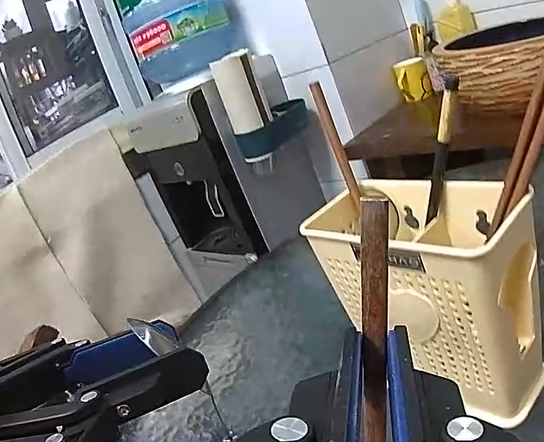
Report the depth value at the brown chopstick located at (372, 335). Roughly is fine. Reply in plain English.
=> From the lens, the brown chopstick located at (372, 335) is about 117 mm away.
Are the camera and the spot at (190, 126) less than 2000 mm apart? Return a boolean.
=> true
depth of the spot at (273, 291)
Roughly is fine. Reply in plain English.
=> Seen from the camera, the spot at (273, 291) lies at a depth of 578 mm.
